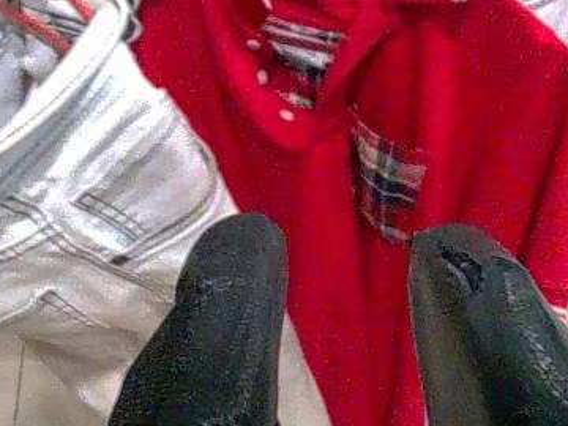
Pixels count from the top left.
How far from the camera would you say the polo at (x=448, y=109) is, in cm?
40.8 cm from the camera.
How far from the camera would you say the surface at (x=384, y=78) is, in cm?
42.6 cm from the camera.
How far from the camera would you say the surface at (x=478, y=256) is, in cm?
8.3 cm from the camera.
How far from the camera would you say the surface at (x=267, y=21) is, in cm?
46.5 cm from the camera.
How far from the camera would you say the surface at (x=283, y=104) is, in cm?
47.9 cm from the camera.
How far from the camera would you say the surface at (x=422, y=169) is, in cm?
43.4 cm from the camera.
